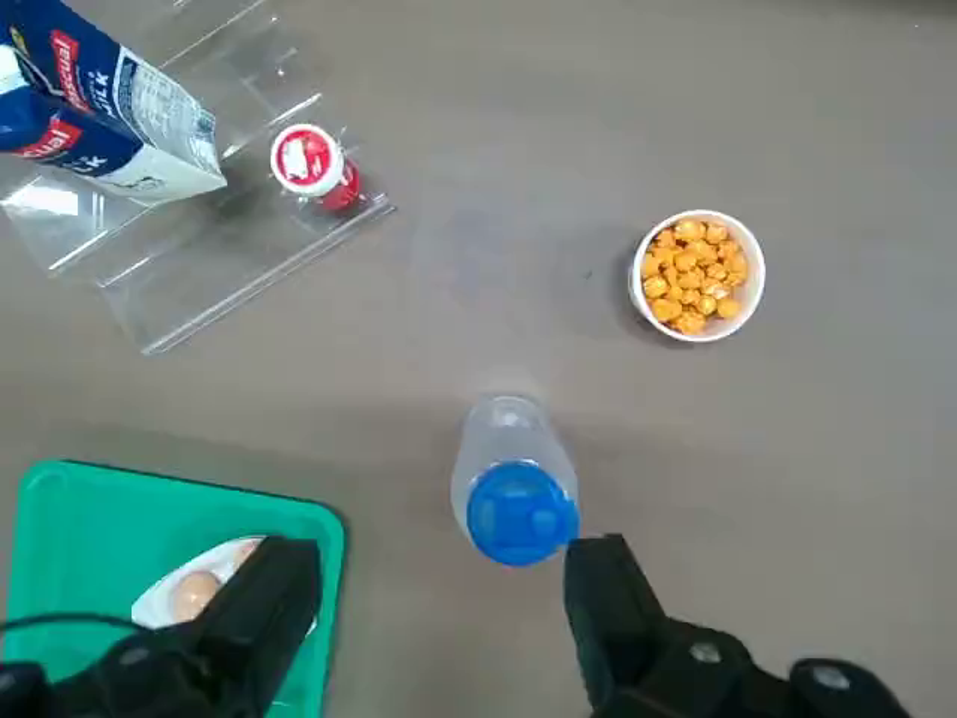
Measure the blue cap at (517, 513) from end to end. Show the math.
Physical size: about 6.3 cm
Opposite edges: (486, 471), (548, 555)
Apparent size = sqrt((548 - 486)^2 + (555 - 471)^2) = 104 px
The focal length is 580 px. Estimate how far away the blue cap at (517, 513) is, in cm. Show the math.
Distance = focal length * physical size / apparent size = 580 * 6.3 / 104 = 35.1 cm
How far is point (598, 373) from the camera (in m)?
0.587
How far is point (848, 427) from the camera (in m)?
0.588
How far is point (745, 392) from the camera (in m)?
0.586
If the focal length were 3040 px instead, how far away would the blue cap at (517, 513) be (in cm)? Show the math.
Distance = focal length * physical size / apparent size = 3040 * 6.3 / 104 = 184.2 cm
